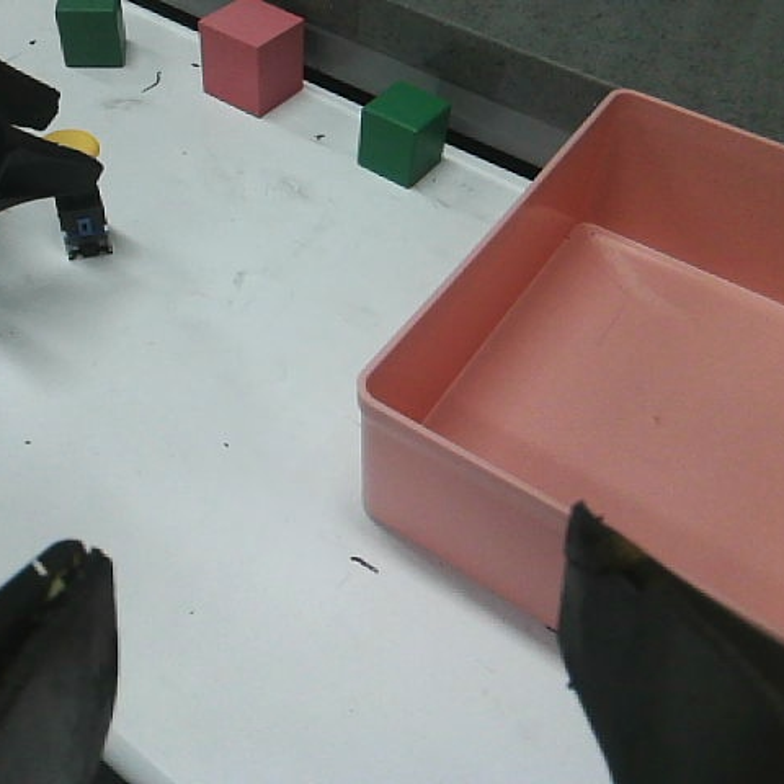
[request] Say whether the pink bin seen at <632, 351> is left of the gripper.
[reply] no
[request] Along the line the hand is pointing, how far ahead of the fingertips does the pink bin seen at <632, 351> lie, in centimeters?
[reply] about 38.2 centimeters
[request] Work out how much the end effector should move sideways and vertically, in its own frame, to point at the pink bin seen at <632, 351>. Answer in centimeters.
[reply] right by 19.2 centimeters / down by 9.4 centimeters
